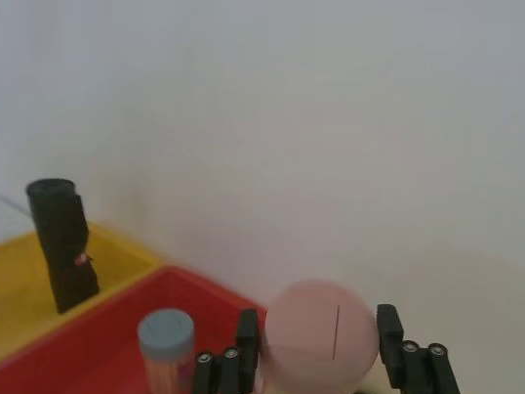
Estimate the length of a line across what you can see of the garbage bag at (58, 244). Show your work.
Real size ≈ 5.1 cm
Opposite edges: (41, 249), (88, 237)
Size in pixels = sqrt((88 - 41)^2 + (249 - 237)^2) = 49 px
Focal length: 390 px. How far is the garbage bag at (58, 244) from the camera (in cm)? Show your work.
Depth = focal length * real size / size in pixels = 390 * 5.1 / 49 = 40.6 cm
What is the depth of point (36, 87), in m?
0.507
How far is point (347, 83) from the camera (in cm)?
29.9
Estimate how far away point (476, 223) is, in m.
0.290
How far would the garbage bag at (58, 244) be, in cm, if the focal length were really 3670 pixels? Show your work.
Depth = focal length * real size / size in pixels = 3670 * 5.1 / 49 = 382.0 cm
